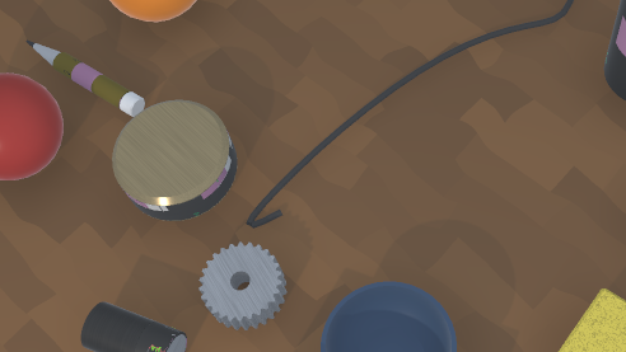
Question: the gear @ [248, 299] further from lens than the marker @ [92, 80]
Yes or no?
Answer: no

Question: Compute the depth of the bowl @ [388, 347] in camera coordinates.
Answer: about 59.1cm

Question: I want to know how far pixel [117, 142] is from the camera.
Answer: about 65.5cm

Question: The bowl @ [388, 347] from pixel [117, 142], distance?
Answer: about 24.1cm

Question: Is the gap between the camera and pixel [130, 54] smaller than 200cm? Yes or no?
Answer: yes

